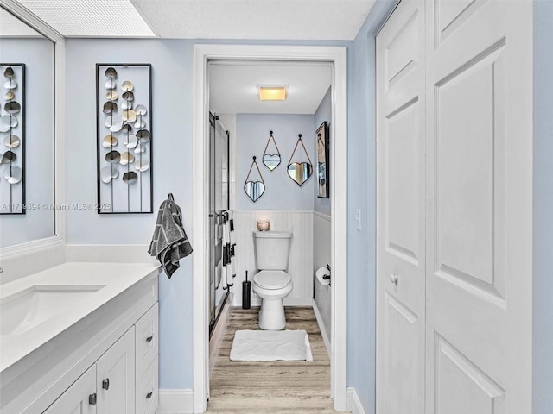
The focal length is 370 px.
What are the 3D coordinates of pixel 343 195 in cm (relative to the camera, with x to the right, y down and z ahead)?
(40, -7, 216)

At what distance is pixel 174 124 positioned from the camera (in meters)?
2.11

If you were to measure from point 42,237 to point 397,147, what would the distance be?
1845mm

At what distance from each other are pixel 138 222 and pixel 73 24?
3.63 feet

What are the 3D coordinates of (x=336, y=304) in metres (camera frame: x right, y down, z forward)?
(0.36, 0.58, 2.18)

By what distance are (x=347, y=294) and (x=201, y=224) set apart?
3.13 ft

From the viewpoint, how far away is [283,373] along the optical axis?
2635mm

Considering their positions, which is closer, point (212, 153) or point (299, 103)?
point (212, 153)

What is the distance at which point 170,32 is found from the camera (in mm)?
2014

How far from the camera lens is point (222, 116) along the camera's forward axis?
13.5 feet

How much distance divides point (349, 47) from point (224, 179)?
2005mm

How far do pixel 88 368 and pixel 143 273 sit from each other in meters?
0.61

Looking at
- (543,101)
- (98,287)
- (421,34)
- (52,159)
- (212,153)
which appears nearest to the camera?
(543,101)

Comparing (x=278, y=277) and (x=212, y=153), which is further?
(x=278, y=277)

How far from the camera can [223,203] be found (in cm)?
373

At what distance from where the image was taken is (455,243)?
109 centimetres

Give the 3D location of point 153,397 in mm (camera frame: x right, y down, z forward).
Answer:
(-669, 1035, 1988)

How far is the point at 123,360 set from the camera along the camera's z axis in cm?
157

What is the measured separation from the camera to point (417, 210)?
53.0 inches

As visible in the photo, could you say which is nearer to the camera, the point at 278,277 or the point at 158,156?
the point at 158,156

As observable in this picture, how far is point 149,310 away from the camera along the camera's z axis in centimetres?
193

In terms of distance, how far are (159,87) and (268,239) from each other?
2.15 m

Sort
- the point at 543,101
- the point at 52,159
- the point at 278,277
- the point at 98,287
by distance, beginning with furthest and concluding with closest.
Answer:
the point at 278,277 > the point at 52,159 > the point at 98,287 > the point at 543,101
